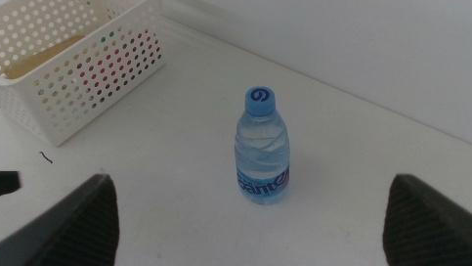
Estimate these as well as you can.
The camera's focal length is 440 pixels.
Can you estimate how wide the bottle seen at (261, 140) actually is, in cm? 6 centimeters
